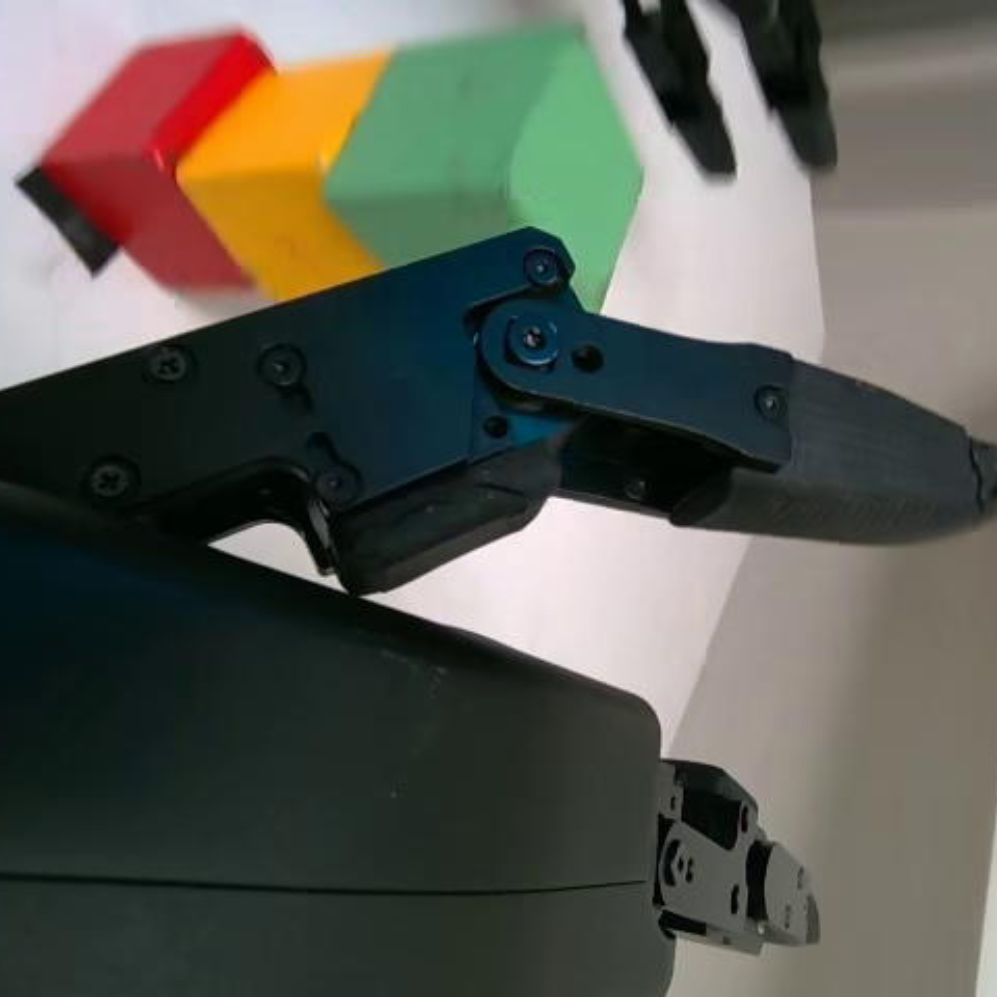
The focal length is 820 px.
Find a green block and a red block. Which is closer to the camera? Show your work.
Green block: pixel (487, 136), depth ~ 16.9 cm
Red block: pixel (113, 156), depth ~ 19.8 cm
Comparison: 16.9 < 19.8
Closer: green block
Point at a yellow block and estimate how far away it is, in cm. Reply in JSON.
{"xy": [256, 167], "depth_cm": 18.5}
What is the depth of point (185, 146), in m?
0.20
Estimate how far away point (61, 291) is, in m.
0.22
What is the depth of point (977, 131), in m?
1.43
